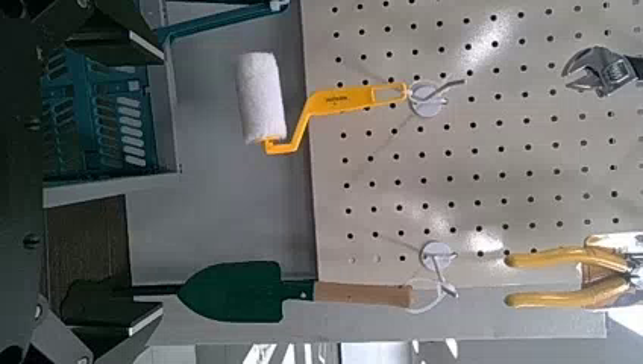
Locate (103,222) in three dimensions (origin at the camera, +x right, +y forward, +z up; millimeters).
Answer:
(-269, 400, -47)

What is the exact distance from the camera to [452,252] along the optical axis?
0.370 meters

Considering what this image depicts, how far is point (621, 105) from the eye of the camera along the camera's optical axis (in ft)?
1.147

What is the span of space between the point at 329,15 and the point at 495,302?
15.51 inches

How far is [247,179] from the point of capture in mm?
421

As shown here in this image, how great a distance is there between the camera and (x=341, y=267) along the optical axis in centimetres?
38.2

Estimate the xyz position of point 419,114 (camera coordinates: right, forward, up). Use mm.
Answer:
(107, 366, 78)

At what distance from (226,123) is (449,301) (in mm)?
356

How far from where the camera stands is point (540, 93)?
1.169 feet

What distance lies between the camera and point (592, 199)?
355 mm

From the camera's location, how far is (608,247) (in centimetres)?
27.2

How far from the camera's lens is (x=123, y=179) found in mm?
220

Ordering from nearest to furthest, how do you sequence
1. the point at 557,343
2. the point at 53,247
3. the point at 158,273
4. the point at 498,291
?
the point at 53,247, the point at 498,291, the point at 158,273, the point at 557,343

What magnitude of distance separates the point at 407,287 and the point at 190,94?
34.9 centimetres

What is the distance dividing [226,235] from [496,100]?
1.184 ft

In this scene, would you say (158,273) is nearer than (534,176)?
No

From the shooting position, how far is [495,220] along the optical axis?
0.365 meters

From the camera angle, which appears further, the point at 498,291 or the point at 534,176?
the point at 498,291

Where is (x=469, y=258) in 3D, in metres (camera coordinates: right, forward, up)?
(0.165, 0.370, -0.084)

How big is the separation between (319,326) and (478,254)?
213mm

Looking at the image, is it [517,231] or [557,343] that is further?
[557,343]

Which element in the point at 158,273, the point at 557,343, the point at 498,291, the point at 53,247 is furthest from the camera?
the point at 557,343
